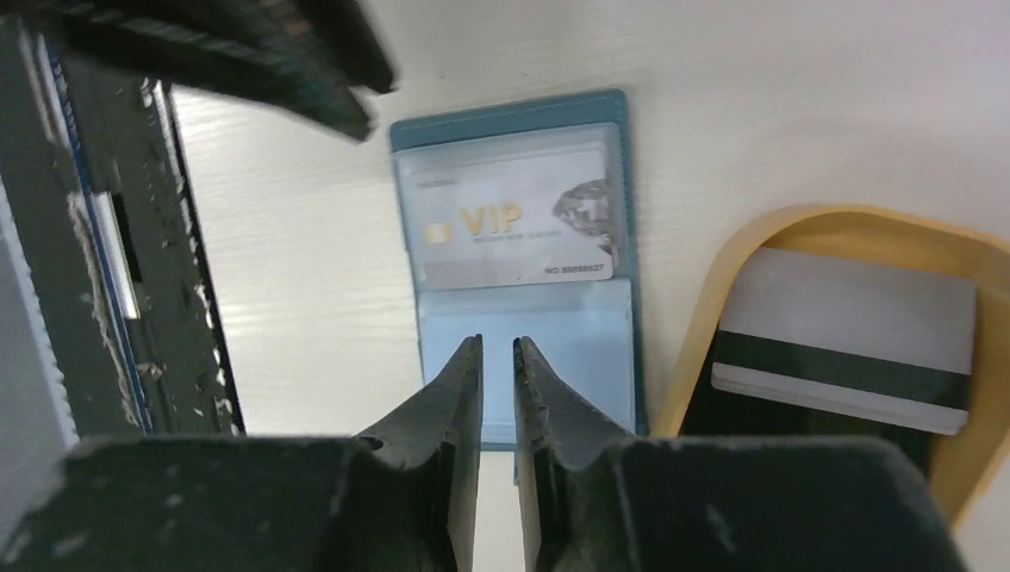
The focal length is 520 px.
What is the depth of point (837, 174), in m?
0.194
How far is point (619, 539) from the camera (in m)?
0.036
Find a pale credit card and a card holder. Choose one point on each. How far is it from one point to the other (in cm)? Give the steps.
Pale credit card: pixel (513, 215), depth ≈ 21.6 cm
Card holder: pixel (513, 172), depth ≈ 21.0 cm
Difference in the image plane ≈ 1.7 cm
Depth difference = 21.6 - 21.0 = 0.6 cm
Distance = √(difference in the image plane² + depth difference²) = √(1.7² + 0.6²) = 1.8 cm
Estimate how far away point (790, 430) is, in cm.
19.4
